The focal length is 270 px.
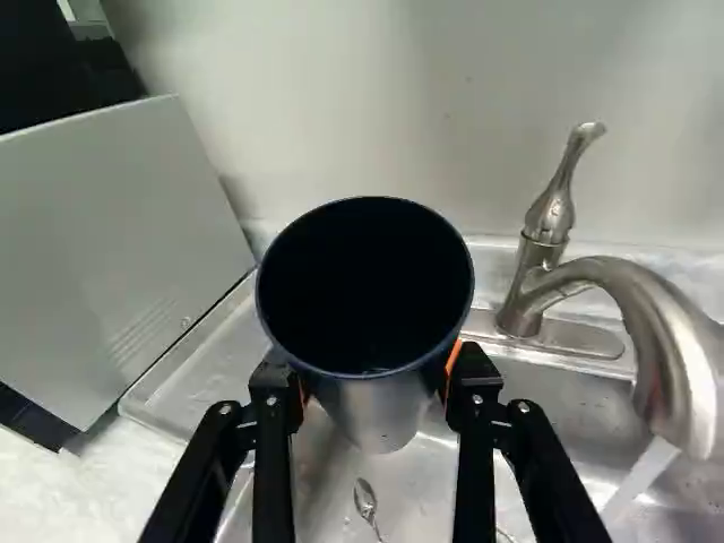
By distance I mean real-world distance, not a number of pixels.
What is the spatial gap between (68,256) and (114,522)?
0.939 feet

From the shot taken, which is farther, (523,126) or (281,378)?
(523,126)

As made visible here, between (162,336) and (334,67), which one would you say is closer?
(334,67)

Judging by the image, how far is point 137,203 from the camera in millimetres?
339

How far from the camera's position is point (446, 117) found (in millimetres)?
353

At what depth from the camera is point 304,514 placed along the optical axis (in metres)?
0.40

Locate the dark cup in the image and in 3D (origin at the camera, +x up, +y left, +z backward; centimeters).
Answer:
[364,293], at (-0.6, 0.5, -16.9)

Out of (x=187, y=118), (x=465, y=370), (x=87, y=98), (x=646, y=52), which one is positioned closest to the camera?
(x=465, y=370)

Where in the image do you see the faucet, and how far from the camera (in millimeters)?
(638,293), 166 millimeters

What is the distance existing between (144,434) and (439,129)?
0.55 meters

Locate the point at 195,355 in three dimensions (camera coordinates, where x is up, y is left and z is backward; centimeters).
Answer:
(-11.3, 27.8, -42.4)

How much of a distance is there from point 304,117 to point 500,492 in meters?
0.66

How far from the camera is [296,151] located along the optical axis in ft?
1.46

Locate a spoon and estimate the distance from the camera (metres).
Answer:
(364, 502), 0.429 metres

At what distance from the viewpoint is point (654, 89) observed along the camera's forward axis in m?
0.28

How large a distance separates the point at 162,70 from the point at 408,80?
1.313ft

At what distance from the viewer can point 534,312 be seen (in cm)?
33.7

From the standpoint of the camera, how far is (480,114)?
0.34 m

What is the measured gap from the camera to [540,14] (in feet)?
0.88

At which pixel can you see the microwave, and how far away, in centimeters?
[113,248], 32.2 centimeters

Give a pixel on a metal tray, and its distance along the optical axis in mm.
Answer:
[186, 390], 377 mm

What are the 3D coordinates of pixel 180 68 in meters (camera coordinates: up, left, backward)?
(0.337, 0.299, -0.412)
